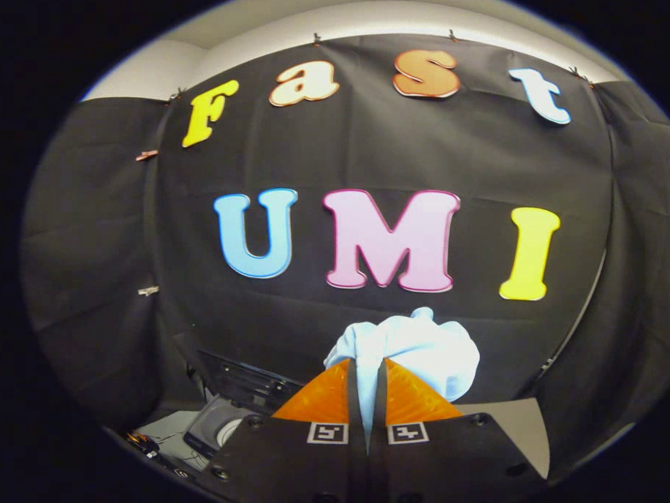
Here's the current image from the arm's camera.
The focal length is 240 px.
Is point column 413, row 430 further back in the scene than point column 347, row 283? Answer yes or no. No.
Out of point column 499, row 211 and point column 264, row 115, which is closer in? Point column 499, row 211 is closer.
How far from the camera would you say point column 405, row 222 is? Roughly 0.612 m.
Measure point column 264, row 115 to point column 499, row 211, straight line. Roughly 0.825 m in a straight line.
